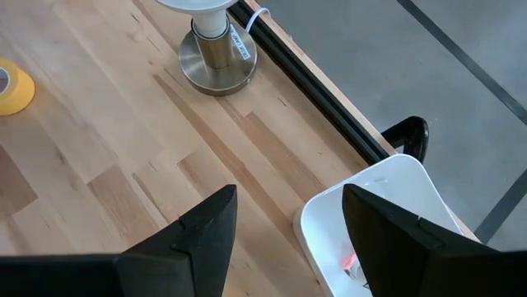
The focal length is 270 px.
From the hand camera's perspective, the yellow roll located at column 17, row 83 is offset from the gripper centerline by 0.019 m up.
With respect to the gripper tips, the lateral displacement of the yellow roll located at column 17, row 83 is 0.295 m left.
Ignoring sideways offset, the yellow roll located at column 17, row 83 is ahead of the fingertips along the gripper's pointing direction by 0.208 m.
